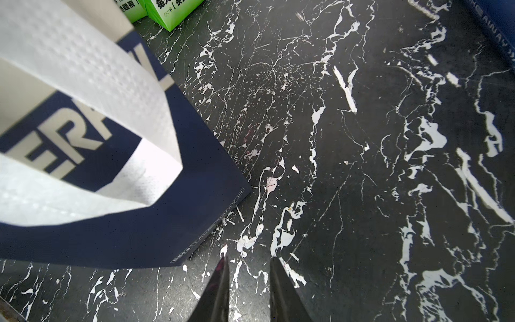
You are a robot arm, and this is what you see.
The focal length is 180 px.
Query: Based on the image, should the gripper go left or right to approach the green food pack at 167,12?
[A] left [B] right
Result: [A] left
Query: Is it left or right that the bag at 90,156 needs to move in order to be horizontally centred in the image?
[A] right [B] left
Result: [A] right
Query: If the bag at 90,156 were pushed to the green food pack at 167,12, would it move closer to the viewer or farther from the viewer?
[A] closer [B] farther
Result: [B] farther
Query: Should the gripper go down or up in the frame to narrow its gap to the bag at 90,156?
[A] down [B] up
Result: [B] up
Query: Image question: is the green food pack at 167,12 up or down from the bag at 90,156?
[A] up [B] down
Result: [A] up
